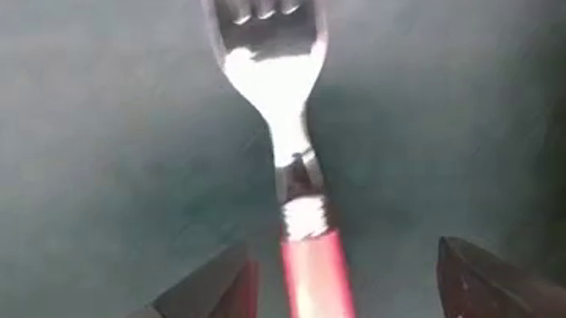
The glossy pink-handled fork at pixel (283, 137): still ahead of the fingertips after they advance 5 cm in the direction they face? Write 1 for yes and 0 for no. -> 0
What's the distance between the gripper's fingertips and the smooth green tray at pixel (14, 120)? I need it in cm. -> 9.2
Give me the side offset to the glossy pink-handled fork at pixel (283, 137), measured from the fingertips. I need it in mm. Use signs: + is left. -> 14
